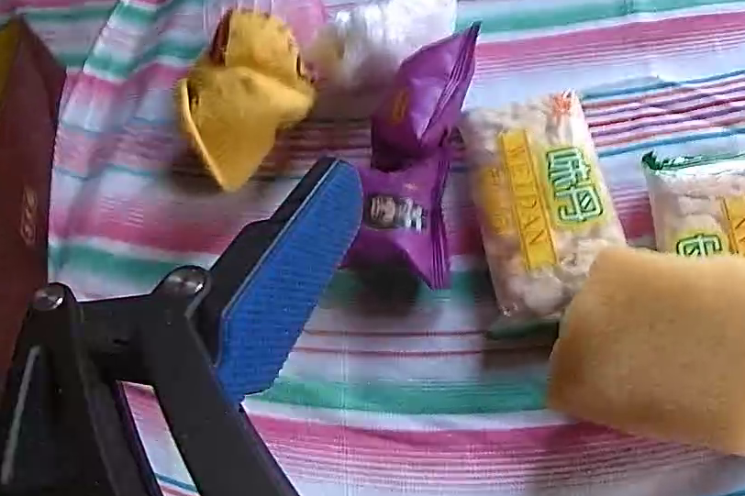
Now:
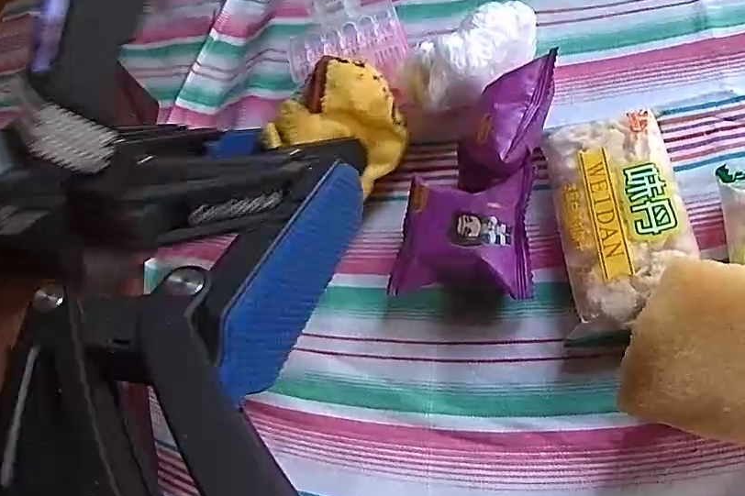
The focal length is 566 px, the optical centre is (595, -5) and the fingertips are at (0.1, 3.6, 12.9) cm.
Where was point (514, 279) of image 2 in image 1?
[430, 266]
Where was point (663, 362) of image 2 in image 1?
[598, 356]
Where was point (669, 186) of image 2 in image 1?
[594, 172]
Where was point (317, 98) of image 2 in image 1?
[220, 48]
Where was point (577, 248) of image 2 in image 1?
[497, 235]
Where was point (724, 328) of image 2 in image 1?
[663, 321]
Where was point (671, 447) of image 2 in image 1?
[601, 447]
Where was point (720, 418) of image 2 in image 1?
[661, 416]
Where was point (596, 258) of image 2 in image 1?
[518, 245]
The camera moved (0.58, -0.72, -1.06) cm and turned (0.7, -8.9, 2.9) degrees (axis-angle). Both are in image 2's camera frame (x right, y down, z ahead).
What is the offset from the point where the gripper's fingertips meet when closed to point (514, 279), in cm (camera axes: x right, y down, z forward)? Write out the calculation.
Same point in image 1: (430, 266)
Lens distortion: too large to triangulate
Estimated depth ≈ 19.9 cm
Right of the camera ≈ -3.2 cm
Down from the camera ≈ 11.0 cm
From the fingertips = (right, down, depth) − fingertips = (-3.2, 11.0, 19.9) − (0.1, 3.6, 12.9) = (-3.3, 7.4, 7.0) cm
Between the fingers? no
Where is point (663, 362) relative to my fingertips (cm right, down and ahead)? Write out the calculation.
Same point in image 1: (598, 356)
Lens distortion: too large to triangulate
Estimated depth ≈ 14.2 cm
Right of the camera ≈ 2.0 cm
Down from the camera ≈ 10.9 cm
From the fingertips = (right, down, depth) − fingertips = (2.0, 10.9, 14.2) − (0.1, 3.6, 12.9) = (1.9, 7.3, 1.3) cm
Between the fingers? no
